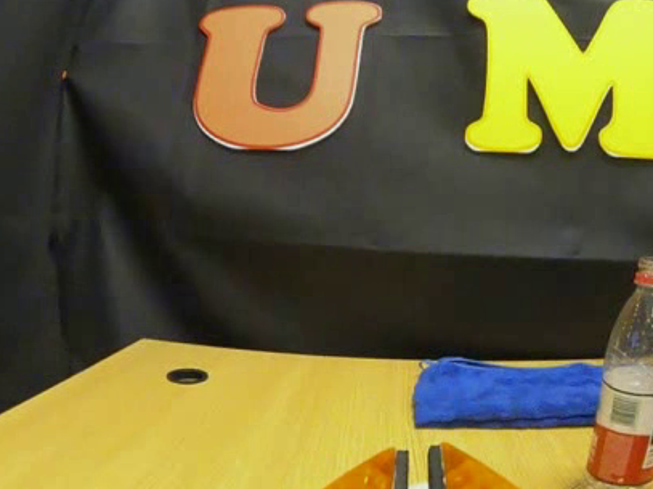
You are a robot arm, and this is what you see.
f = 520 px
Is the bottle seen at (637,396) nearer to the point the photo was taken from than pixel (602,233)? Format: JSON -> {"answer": true}
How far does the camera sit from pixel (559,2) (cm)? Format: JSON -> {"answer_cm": 62.8}
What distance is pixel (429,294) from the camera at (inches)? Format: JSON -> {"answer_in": 27.0}
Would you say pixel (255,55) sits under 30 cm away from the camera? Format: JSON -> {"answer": false}
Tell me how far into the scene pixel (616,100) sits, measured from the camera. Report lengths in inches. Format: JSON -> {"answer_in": 24.0}
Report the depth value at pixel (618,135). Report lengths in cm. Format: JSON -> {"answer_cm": 61.2}
